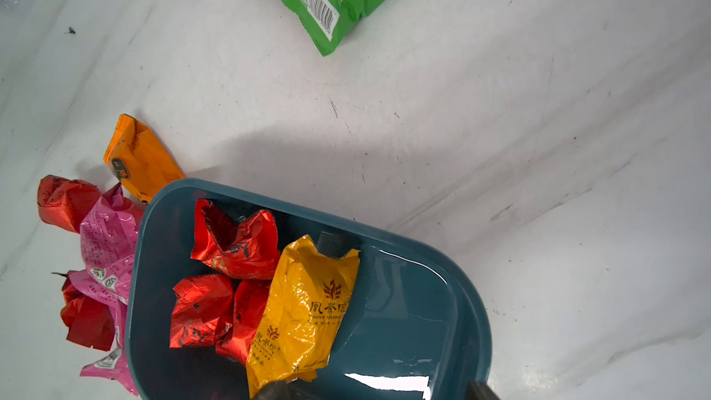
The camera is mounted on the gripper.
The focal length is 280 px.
Q1. Tapping the smoother yellow sachet at <313, 281> on its right side as the camera sees it: will that move the smoother yellow sachet at <313, 281> away from the red sachet at <201, 324>?
A1. No

Q2. If this image were displayed normally, would the red tea bag at <66, 199> show up on the left or right half?
A2. Left

Q3. When the red sachet at <201, 324> is spotted before the smoother yellow sachet at <313, 281> during a straight side-to-side glance across the photo, toward which side, left or right, is the glance moving?
A3. Right

